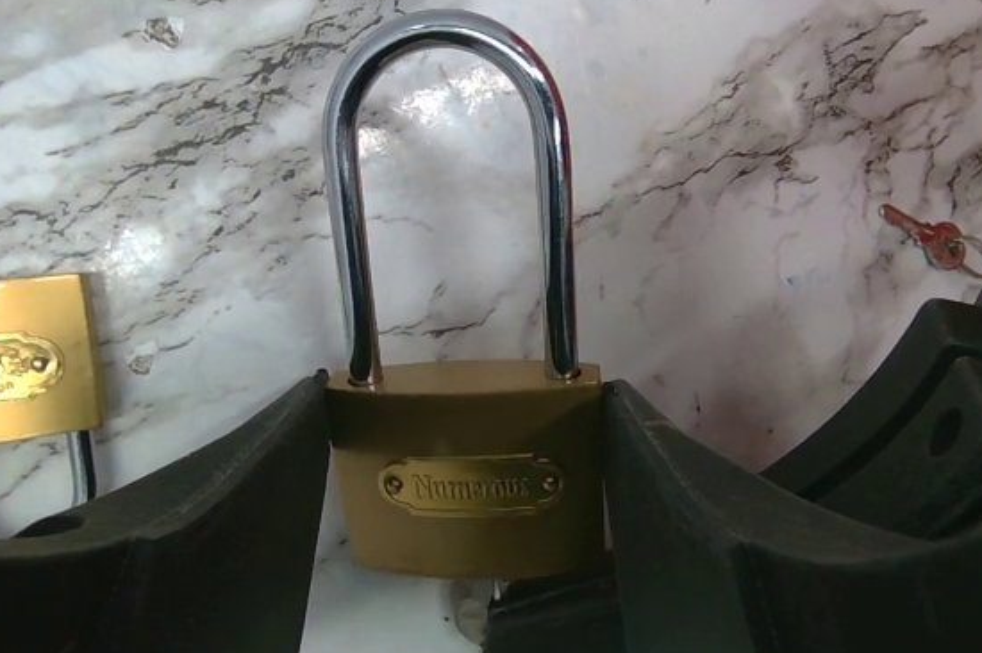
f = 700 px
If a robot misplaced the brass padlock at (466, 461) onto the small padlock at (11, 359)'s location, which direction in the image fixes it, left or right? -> right
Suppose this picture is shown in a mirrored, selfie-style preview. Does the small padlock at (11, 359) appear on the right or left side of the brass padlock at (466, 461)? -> right
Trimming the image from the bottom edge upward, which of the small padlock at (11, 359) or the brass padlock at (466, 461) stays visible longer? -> the small padlock
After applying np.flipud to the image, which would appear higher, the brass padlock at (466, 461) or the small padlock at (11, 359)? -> the brass padlock
